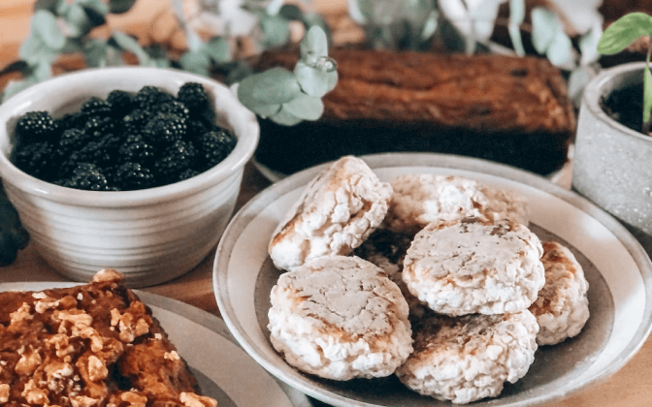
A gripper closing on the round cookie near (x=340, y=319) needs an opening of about 6.7 centimetres.
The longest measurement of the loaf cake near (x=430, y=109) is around 19.6 centimetres.
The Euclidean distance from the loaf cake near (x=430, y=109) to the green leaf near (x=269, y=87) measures 11.5 centimetres.
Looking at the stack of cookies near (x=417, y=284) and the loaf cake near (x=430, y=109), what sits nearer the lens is the stack of cookies.
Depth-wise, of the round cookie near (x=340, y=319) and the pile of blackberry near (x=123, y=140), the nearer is the round cookie.
